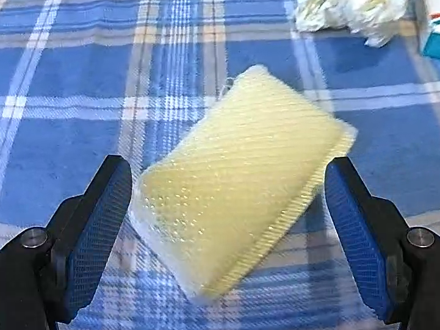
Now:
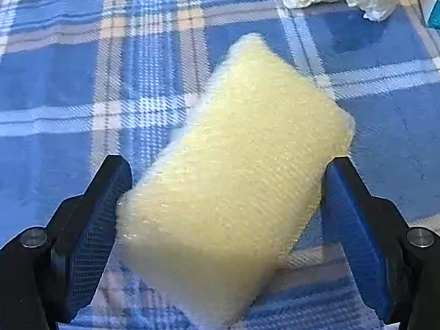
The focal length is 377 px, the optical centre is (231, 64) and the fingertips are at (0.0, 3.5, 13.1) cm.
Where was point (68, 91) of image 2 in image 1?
[102, 85]
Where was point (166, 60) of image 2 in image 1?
[190, 66]
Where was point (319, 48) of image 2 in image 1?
[323, 67]
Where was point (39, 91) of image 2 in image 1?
[75, 82]
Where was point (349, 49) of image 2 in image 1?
[350, 69]
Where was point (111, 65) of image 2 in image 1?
[142, 67]
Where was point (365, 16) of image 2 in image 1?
[366, 43]
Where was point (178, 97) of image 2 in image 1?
[199, 98]
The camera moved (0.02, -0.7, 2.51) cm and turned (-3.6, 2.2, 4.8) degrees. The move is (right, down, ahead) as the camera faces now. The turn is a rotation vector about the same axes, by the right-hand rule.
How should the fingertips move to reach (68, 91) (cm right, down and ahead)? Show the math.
Same point in image 1: (102, 85)
Lens distortion: too large to triangulate
Depth by eye ≈ 15.2 cm
Right of the camera ≈ -7.0 cm
Down from the camera ≈ 1.1 cm
From the fingertips = (right, down, depth) - fingertips = (-7.0, 1.1, 15.2) - (0.0, 3.5, 13.1) = (-7.0, -2.4, 2.1) cm
Between the fingers? no
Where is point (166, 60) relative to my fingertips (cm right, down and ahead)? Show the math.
Same point in image 1: (190, 66)
Lens distortion: small
Corrected for the turn = (190, 66) rotated by (3.6, -2.2, -4.8) degrees = (175, 46)
Disparity in y = 46 - 60 = -14 px
Pixels from centre = 46 - 64 = -18 px
Depth = (focal length · move down - pixels from centre · move ahead) / disparity = (377 · (-0.7) - (-18) · 2.51) / (-14) = (-263.9 - (-45.18)) / (-14) = -218.72 / (-14) = 15.6 cm
Right of the camera = (x - centre x) · depth / focal length = (166 - 231) · 15.6 / 377 = -2.7 cm
Down from the camera = (y - centre y) · depth / focal length = (60 - 64) · 15.6 / 377 = -0.2 cm
From the fingertips = (right, down, depth) - fingertips = (-2.7, -0.2, 15.6) - (0.0, 3.5, 13.1) = (-2.7, -3.7, 2.5) cm
Between the fingers? no
